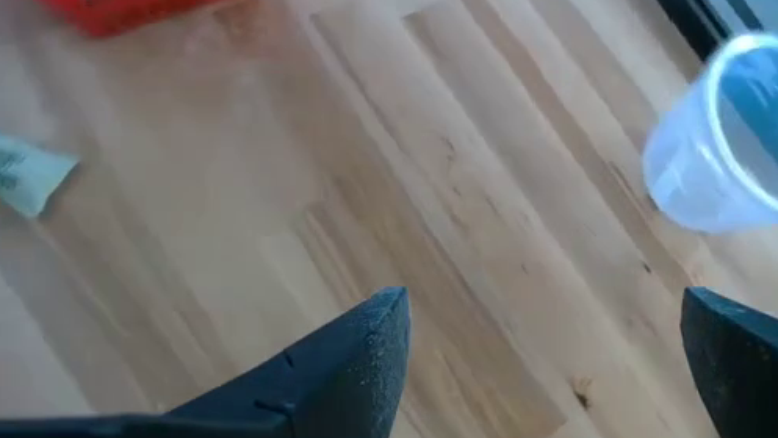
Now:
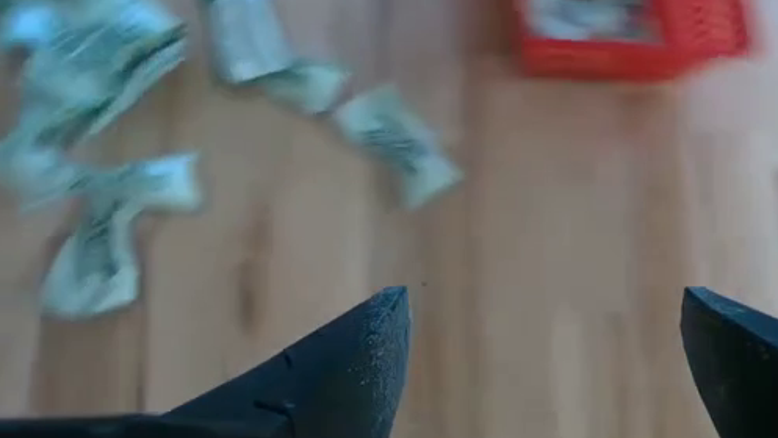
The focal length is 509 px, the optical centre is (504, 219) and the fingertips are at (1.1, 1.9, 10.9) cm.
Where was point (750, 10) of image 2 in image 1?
out of view
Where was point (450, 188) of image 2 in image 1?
[71, 175]
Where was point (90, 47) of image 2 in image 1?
out of view
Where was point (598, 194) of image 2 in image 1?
[243, 115]
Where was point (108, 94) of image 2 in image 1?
out of view
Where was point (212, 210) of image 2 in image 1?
out of view
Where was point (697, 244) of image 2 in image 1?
[366, 118]
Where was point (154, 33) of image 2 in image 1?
out of view
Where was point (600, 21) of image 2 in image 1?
out of view
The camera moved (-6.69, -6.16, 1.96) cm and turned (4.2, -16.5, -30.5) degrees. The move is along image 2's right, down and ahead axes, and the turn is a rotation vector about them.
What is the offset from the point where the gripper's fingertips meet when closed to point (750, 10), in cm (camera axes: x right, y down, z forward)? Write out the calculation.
Same point in image 1: out of view, so can't triangulate
Depth: about 24.2 cm
Right of the camera: about 11.8 cm
Down from the camera: about -10.1 cm
From the fingertips = (right, down, depth) - fingertips = (11.8, -10.1, 24.2) - (1.1, 1.9, 10.9) = (10.7, -12.0, 13.3) cm
Between the fingers? no
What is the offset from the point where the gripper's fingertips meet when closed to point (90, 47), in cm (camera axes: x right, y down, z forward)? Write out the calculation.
Same point in image 1: out of view, so can't triangulate
Depth: about 21.9 cm
Right of the camera: about -18.1 cm
Down from the camera: about -7.5 cm
From the fingertips = (right, down, depth) - fingertips = (-18.1, -7.5, 21.9) - (1.1, 1.9, 10.9) = (-19.2, -9.4, 11.0) cm
Between the fingers? no
